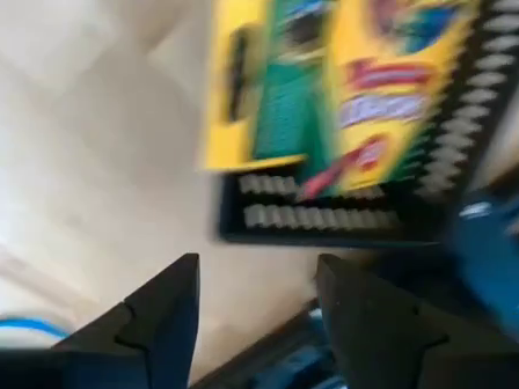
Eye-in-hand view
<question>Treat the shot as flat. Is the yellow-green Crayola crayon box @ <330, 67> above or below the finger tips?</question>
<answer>above</answer>
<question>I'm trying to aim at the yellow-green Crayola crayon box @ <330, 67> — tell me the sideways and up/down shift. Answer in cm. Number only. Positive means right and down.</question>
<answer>(2.8, -5.5)</answer>
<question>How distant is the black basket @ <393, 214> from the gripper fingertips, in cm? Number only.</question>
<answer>11.5</answer>
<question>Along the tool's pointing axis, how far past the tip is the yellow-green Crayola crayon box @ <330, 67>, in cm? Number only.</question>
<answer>5.4</answer>
